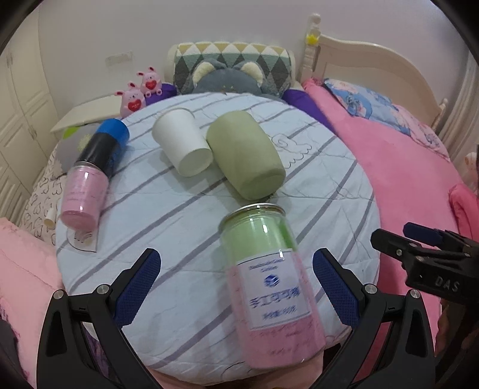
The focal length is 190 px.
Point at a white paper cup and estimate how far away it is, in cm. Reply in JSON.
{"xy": [183, 145], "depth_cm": 21.9}
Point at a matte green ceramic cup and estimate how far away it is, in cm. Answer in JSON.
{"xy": [245, 159], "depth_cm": 19.9}
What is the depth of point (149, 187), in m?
0.237
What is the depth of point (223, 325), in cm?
14.4
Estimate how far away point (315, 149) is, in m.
0.308
